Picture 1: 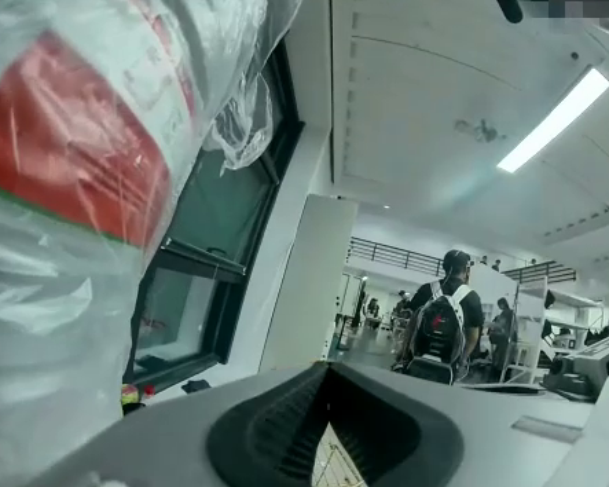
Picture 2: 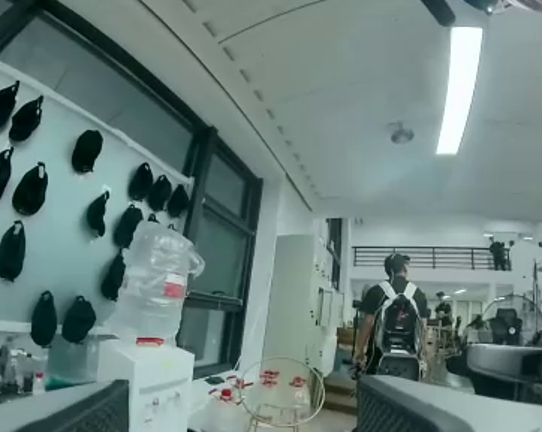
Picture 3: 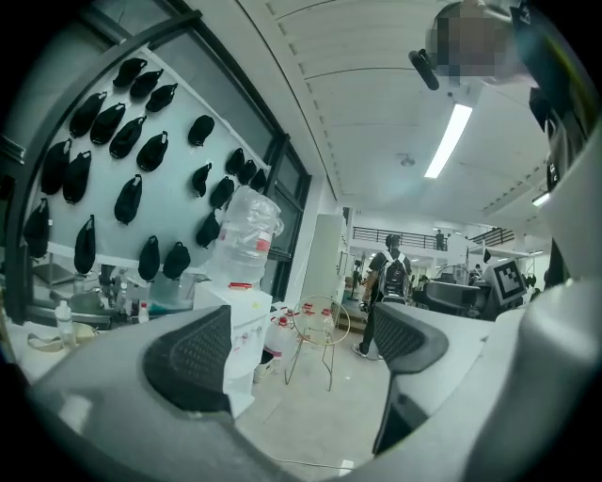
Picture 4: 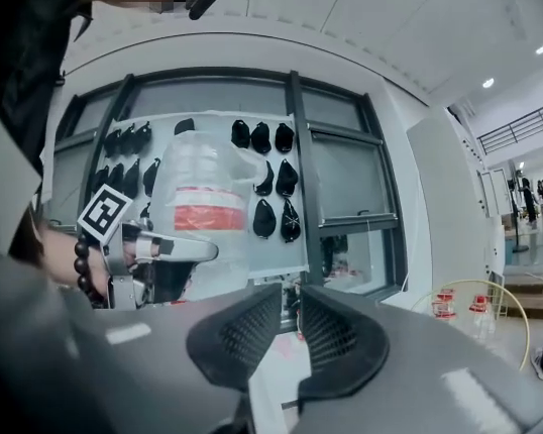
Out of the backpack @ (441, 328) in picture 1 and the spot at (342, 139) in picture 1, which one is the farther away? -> spot at (342, 139) in picture 1
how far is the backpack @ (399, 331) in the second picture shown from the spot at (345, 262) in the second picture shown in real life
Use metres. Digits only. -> 5.61
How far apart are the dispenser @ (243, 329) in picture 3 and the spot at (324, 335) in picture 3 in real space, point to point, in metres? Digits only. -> 1.44
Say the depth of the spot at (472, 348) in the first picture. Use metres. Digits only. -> 1.02
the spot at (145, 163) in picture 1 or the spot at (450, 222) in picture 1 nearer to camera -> spot at (145, 163) in picture 1
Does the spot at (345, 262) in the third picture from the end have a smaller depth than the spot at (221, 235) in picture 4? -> No.
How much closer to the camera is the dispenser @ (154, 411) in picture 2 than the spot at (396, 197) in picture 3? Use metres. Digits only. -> 2.34
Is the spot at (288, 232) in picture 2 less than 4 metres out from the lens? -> Yes.
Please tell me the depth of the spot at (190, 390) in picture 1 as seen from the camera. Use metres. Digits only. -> 0.91
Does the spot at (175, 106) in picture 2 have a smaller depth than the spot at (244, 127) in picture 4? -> No.
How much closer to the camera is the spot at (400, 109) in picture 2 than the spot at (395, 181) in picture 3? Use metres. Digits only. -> 0.42
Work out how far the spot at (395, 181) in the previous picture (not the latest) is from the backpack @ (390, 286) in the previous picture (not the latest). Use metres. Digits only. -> 2.08
